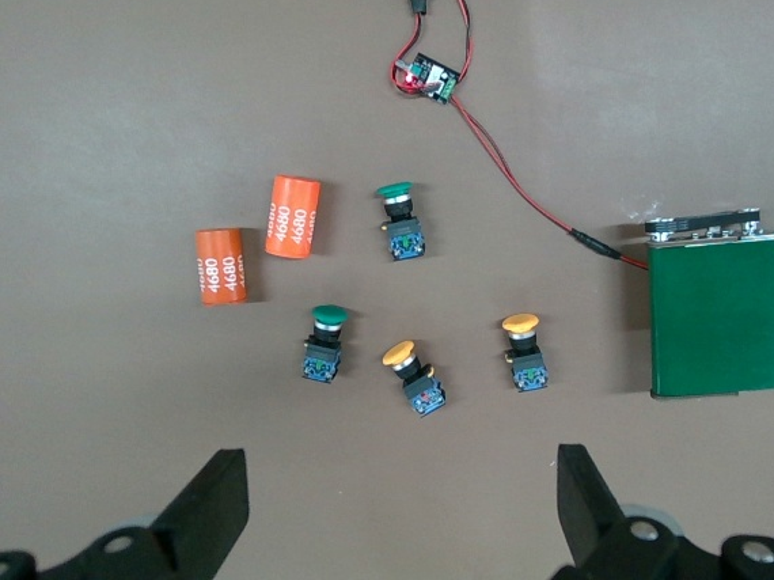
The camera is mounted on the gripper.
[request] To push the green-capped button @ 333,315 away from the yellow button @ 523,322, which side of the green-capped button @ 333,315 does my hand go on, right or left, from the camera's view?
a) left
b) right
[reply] b)
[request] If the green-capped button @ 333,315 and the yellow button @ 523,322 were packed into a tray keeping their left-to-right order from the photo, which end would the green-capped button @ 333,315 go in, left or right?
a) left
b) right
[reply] a)
